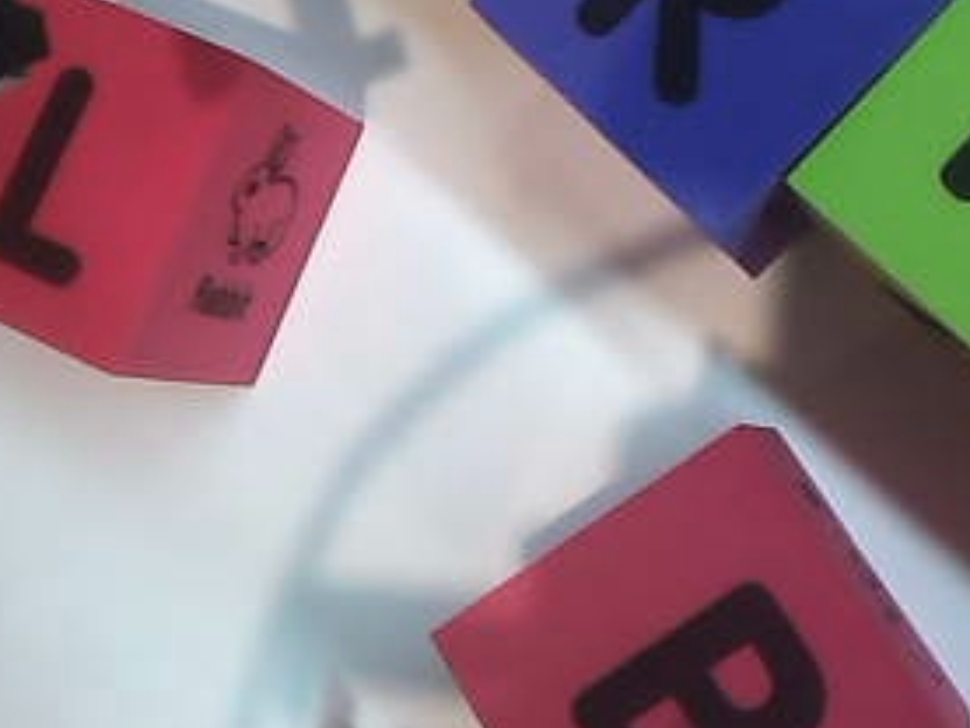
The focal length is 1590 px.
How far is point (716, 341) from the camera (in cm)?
26.0
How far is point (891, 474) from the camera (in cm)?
25.0
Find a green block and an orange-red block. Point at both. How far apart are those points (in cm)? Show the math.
Green block: at (947, 169), depth ≈ 20.5 cm
Orange-red block: at (124, 204), depth ≈ 23.4 cm
Difference across the image ≈ 11.3 cm
Depth difference = 23.4 − 20.5 = 2.9 cm
Total distance = √(difference across the image² + depth difference²) = √(11.3² + 2.9²) = 11.7 cm
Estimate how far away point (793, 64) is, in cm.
21.3
